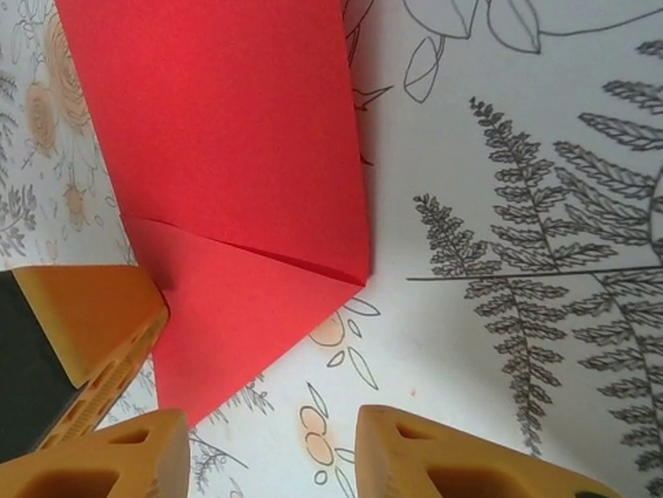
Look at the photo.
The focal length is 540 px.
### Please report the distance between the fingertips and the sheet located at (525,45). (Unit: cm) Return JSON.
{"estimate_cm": 7.3}

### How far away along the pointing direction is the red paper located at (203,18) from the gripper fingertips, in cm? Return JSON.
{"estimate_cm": 5.7}

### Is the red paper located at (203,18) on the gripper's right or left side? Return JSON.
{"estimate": "left"}

